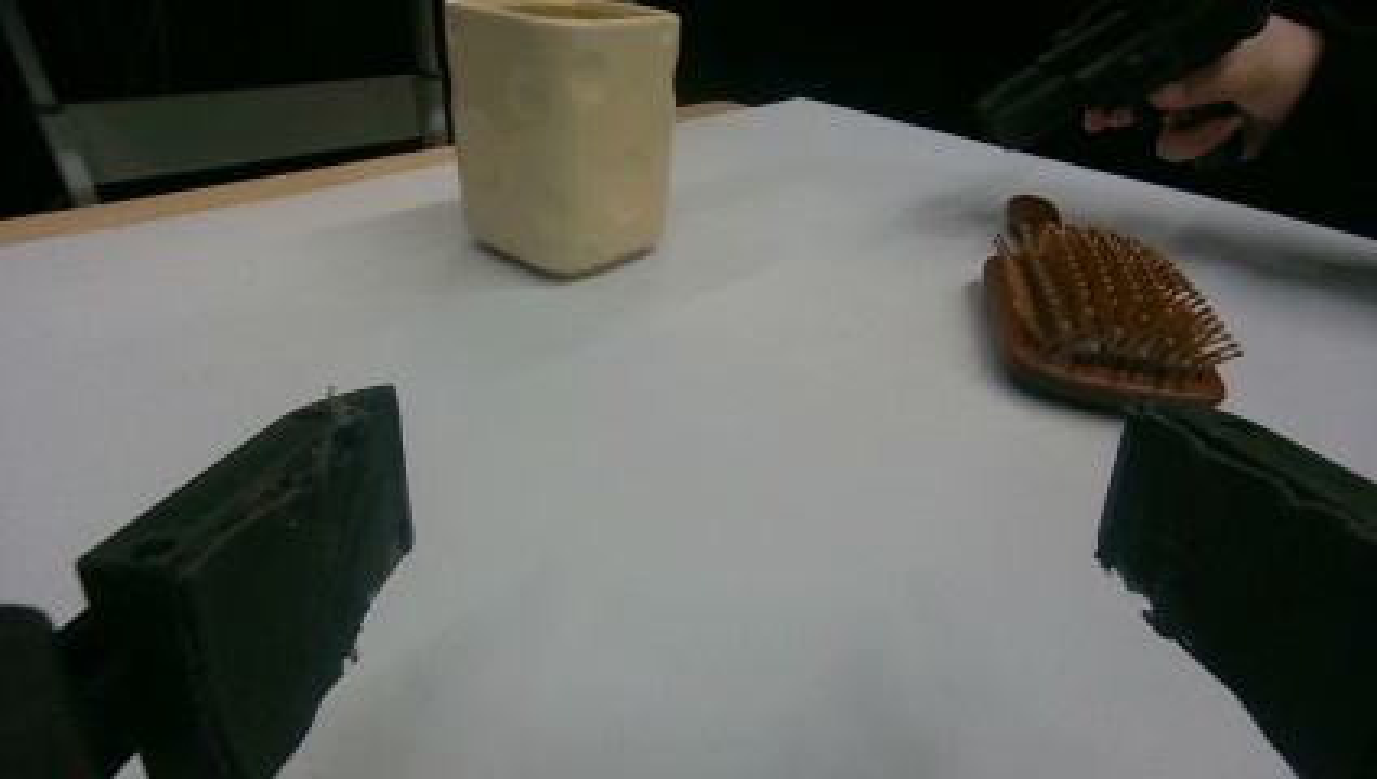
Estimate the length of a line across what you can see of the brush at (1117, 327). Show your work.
True size ≈ 10.1 cm
Edge pixels: (986, 269), (1214, 370)
Size in pixels = √((1214 − 986)² + (370 − 269)²) = 249 px
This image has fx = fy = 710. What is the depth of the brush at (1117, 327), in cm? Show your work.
Depth = focal length × true size / size in pixels = 710 × 10.1 / 249 = 28.8 cm
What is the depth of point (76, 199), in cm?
131.2
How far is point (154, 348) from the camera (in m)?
0.251
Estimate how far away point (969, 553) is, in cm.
20.3
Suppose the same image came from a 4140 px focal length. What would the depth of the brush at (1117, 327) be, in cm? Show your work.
Depth = focal length × true size / size in pixels = 4140 × 10.1 / 249 = 167.9 cm
